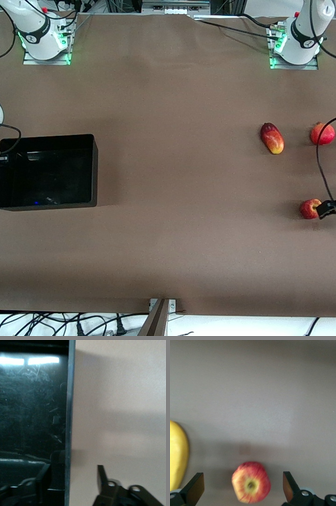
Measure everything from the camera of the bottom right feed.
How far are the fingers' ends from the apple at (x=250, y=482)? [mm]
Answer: 90 mm
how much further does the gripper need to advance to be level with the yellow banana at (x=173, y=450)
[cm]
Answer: 9.2 cm
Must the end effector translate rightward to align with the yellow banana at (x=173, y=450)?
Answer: no
